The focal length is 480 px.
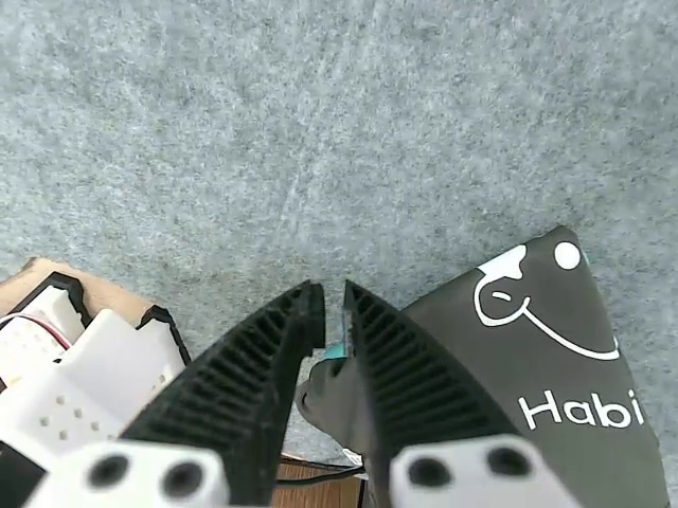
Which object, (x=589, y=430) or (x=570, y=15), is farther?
(x=589, y=430)

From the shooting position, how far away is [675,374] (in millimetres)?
259

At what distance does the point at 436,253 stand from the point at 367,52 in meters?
0.098

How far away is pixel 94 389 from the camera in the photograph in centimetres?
20.4

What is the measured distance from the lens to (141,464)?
0.247 ft

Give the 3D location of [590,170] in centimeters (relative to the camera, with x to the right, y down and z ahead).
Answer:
(11.1, -3.3, 20.9)

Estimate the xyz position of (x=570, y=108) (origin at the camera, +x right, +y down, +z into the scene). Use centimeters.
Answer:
(9.6, -5.7, 19.7)

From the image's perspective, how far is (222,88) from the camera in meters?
0.201

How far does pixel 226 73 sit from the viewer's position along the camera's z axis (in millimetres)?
198

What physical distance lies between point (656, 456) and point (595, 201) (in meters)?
0.125

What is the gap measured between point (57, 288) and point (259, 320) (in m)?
0.184

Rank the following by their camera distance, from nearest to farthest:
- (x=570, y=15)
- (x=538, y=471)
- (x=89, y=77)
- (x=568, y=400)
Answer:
1. (x=538, y=471)
2. (x=570, y=15)
3. (x=89, y=77)
4. (x=568, y=400)

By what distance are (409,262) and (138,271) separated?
13.8 centimetres

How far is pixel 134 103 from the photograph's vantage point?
0.207 m

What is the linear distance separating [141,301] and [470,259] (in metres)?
0.174

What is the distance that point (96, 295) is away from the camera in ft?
0.856

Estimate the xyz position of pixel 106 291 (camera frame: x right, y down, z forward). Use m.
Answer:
(-0.122, 0.024, 0.259)

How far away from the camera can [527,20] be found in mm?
182

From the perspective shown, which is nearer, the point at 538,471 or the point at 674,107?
the point at 538,471

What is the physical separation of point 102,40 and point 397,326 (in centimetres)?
17.0

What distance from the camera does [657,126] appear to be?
0.198 meters

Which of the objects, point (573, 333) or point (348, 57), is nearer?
point (348, 57)

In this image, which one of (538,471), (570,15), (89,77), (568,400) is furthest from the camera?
(568,400)
